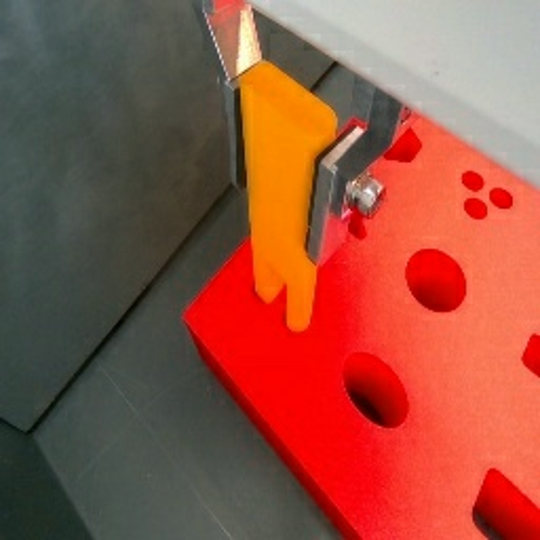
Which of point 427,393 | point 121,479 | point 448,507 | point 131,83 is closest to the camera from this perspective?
point 448,507

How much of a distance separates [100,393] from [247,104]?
0.674 ft

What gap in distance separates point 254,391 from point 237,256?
2.83 inches

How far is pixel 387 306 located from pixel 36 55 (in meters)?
0.272

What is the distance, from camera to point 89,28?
0.249 m

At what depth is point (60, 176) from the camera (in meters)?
0.241

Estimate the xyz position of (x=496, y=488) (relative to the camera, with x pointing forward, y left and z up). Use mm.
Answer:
(168, -120, -83)

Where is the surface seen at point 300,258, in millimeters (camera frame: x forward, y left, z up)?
(150, -17, 5)

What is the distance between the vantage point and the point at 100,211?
256 mm

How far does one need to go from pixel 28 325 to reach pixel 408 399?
25.2 cm

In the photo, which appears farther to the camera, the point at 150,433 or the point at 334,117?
the point at 150,433

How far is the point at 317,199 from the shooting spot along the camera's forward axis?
0.116 metres

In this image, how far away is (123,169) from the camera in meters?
0.265

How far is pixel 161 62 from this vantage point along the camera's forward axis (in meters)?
0.280

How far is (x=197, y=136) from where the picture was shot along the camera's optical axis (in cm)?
30.0

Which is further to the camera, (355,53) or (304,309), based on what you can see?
(304,309)

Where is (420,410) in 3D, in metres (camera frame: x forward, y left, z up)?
(0.177, -0.085, -0.056)

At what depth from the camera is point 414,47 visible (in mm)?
65

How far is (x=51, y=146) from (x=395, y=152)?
26.2cm

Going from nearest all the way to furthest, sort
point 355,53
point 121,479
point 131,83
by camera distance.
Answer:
point 355,53 → point 121,479 → point 131,83

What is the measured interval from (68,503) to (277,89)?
0.231m

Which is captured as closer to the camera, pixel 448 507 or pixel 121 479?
pixel 448 507

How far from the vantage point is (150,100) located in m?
0.276
